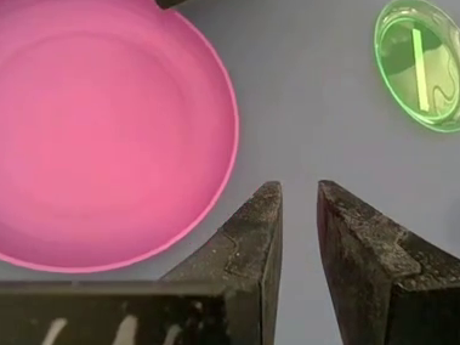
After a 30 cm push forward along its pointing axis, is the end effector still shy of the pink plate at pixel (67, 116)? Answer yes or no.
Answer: no
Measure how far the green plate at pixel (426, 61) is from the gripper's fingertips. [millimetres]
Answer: The straight-line distance between the gripper tips and the green plate at pixel (426, 61) is 373 mm.
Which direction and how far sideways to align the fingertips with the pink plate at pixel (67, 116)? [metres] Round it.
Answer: The off-center distance of the pink plate at pixel (67, 116) from the gripper centerline is 0.14 m left.
